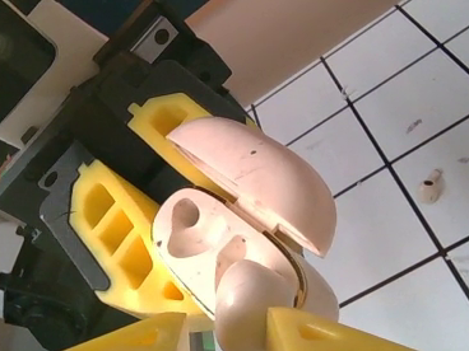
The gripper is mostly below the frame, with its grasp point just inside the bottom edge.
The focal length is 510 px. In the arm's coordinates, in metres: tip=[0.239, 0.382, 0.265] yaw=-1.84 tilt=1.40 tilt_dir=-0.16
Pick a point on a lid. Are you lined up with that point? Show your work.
Lid: pixel (273, 183)
Where the gripper would land, going straight down: (226, 335)
Gap right in the picture ≈ 0.017 m
Gap up in the picture ≈ 0.023 m
Picture right, in the arm's axes = (cos(yaw), sin(yaw)) = (cos(-1.84), sin(-1.84)) = (-0.266, -0.964)
Picture up, in the arm's axes = (-sin(yaw), cos(yaw)) = (0.964, -0.266)
Move = gap right × picture right + gap up × picture up = 0.017 × (-0.266, -0.964) + 0.023 × (0.964, -0.266) = (0.018, -0.023) m
New position = tip + move = (0.239, 0.382) + (0.018, -0.023) = (0.257, 0.359) m
Distance to move = √(0.018² + (-0.023)²) = 0.029 m
Lined up (within 0.02 m)? 0.029 ≥ 0.02, so no
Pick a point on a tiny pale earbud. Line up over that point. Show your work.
Tiny pale earbud: pixel (428, 192)
Where the gripper would land, going straight down: (226, 335)
Gap right in the picture ≈ 0.029 m
Gap up in the picture ≈ 0.226 m
Picture right, in the arm's axes = (cos(yaw), sin(yaw)) = (cos(-1.84), sin(-1.84)) = (-0.266, -0.964)
Picture up, in the arm's axes = (-sin(yaw), cos(yaw)) = (0.964, -0.266)
Move = gap right × picture right + gap up × picture up = 0.029 × (-0.266, -0.964) + 0.226 × (0.964, -0.266) = (0.210, -0.088) m
New position = tip + move = (0.239, 0.382) + (0.210, -0.088) = (0.449, 0.294) m
Distance to move = √(0.210² + (-0.088)²) = 0.228 m
Lined up before moving (within 0.02 m)? 0.228 ≥ 0.02, so no
